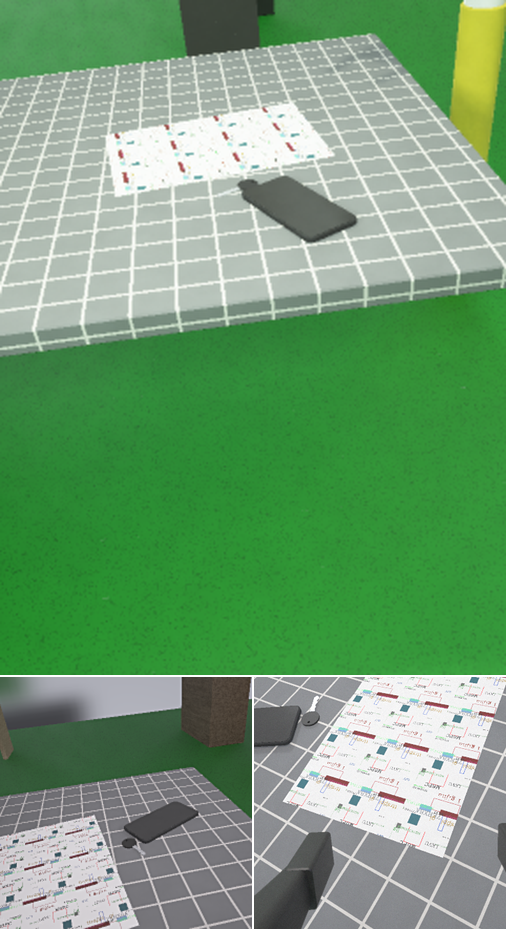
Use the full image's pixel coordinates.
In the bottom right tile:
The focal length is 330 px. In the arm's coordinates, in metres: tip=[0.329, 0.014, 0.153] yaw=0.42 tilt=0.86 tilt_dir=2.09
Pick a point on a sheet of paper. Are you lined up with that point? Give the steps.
Sheet of paper: pixel (404, 749)
Where the gripper would land if lowered straight down: (442, 919)
Offset right in the picture ≈ -0.030 m
Offset up in the picture ≈ 0.205 m
Picture right, in the arm's axes = (cos(yaw), sin(yaw)) = (cos(0.42), sin(0.42)) = (0.913, 0.408)
Picture up, in the arm's axes = (-sin(yaw), cos(yaw)) = (-0.408, 0.913)
Move = offset right × picture right + offset up × picture up = -0.030 × (0.913, 0.408) + 0.205 × (-0.408, 0.913) = (-0.111, 0.175) m
Goal = tip + move = (0.329, 0.014) + (-0.111, 0.175) = (0.218, 0.189) m
Distance to move = √((-0.111)² + 0.175²) = 0.207 m
Lined up (within 0.02 m)? 0.207 ≥ 0.02, so no
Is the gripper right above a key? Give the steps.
Key: pixel (311, 715)
Where the gripper would land if lowered straight down: (442, 919)
Offset right in the picture ≈ -0.164 m
Offset up in the picture ≈ 0.288 m
Picture right, in the arm's axes = (cos(yaw), sin(yaw)) = (cos(0.42), sin(0.42)) = (0.913, 0.408)
Picture up, in the arm's axes = (-sin(yaw), cos(yaw)) = (-0.408, 0.913)
Move = offset right × picture right + offset up × picture up = -0.164 × (0.913, 0.408) + 0.288 × (-0.408, 0.913) = (-0.267, 0.196) m
Goal = tip + move = (0.329, 0.014) + (-0.267, 0.196) = (0.062, 0.210) m
Distance to move = √((-0.267)² + 0.196²) = 0.331 m
Lined up (within 0.02 m)? 0.331 ≥ 0.02, so no
